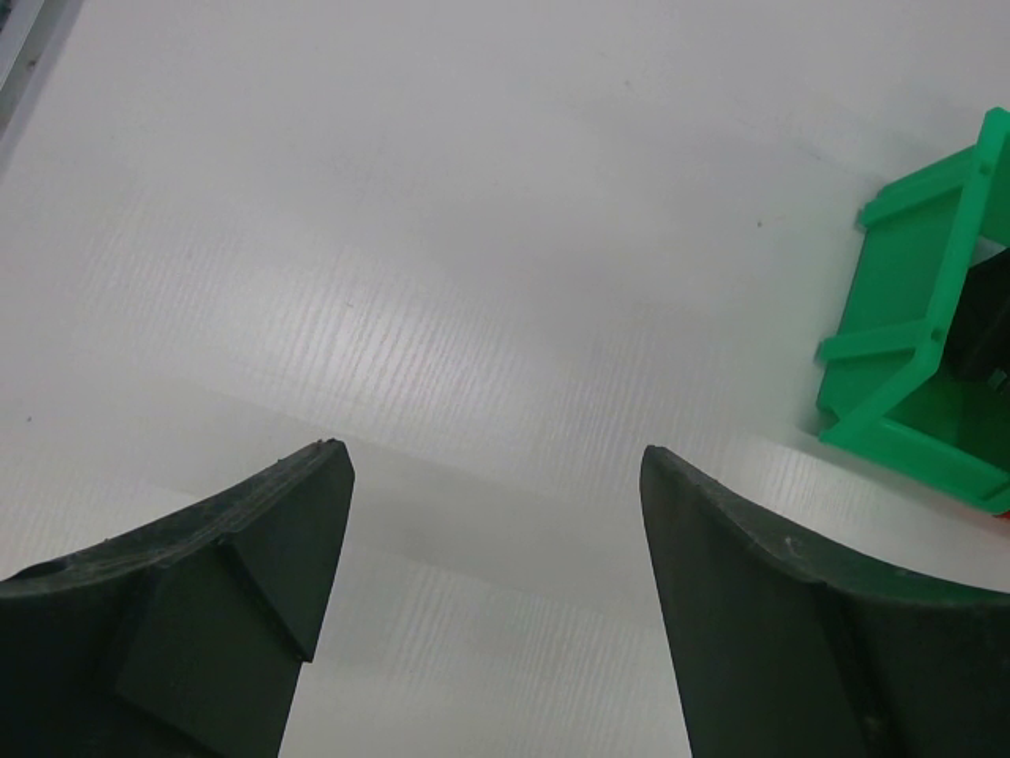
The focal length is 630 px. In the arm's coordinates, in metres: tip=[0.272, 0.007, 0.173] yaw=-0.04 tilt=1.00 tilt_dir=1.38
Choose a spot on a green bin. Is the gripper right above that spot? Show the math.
Green bin: pixel (903, 430)
Where the gripper would land: (420, 439)
Error right in the image ≈ 0.244 m
Error up in the image ≈ 0.006 m
Image right, in the arm's axes = (cos(yaw), sin(yaw)) = (cos(-0.04), sin(-0.04)) = (0.999, -0.040)
Image up, in the arm's axes = (-sin(yaw), cos(yaw)) = (0.040, 0.999)
Move = error right × image right + error up × image up = 0.244 × (0.999, -0.040) + 0.006 × (0.040, 0.999) = (0.244, -0.004) m
Goal = tip + move = (0.272, 0.007) + (0.244, -0.004) = (0.516, 0.003) m
Distance to move = √(0.244² + (-0.004)²) = 0.244 m
Lined up (within 0.02 m)? 0.244 ≥ 0.02, so no
